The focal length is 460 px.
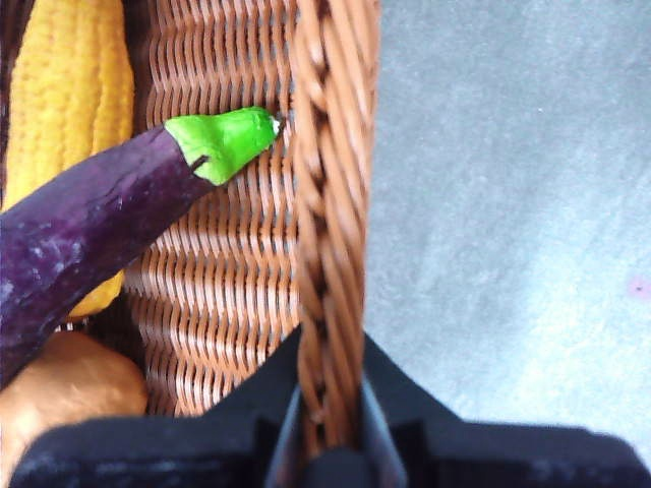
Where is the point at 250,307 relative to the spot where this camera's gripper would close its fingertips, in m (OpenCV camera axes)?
(-0.033, 0.000, 0.048)

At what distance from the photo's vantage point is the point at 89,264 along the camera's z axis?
0.507ft

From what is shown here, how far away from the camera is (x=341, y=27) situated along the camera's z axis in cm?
8.3

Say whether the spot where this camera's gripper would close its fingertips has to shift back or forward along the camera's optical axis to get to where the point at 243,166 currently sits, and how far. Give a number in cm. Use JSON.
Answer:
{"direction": "forward", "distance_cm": 4.6}

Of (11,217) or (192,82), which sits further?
(192,82)

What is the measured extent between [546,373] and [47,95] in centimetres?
25.7

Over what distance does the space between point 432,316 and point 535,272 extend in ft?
0.180

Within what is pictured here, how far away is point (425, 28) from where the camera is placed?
0.709 feet

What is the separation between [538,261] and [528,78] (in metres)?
0.086

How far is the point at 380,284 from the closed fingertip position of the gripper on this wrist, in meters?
0.111

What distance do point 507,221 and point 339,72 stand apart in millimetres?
165

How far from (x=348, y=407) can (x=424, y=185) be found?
15.4cm

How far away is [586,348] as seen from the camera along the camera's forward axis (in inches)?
8.98

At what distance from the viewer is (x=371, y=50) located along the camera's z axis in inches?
3.33

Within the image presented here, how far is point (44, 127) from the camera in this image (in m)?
0.177

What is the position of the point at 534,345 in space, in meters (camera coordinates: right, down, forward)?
(0.101, 0.052, 0.233)

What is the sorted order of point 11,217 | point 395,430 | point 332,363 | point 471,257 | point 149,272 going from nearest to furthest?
point 395,430, point 332,363, point 11,217, point 149,272, point 471,257

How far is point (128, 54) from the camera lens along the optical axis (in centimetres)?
20.7

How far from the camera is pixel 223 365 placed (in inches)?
7.36

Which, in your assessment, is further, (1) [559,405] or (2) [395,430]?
(1) [559,405]

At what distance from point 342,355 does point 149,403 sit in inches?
5.86

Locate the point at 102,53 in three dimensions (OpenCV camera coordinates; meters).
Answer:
(-0.093, -0.076, 0.184)

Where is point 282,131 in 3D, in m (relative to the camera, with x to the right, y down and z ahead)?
(-0.019, -0.042, 0.173)

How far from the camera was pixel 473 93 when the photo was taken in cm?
21.7

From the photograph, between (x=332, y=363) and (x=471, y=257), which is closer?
(x=332, y=363)

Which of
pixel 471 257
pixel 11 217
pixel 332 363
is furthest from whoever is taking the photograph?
pixel 471 257

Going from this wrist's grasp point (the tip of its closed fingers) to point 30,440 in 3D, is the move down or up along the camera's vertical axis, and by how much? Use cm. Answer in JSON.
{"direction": "down", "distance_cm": 4.9}
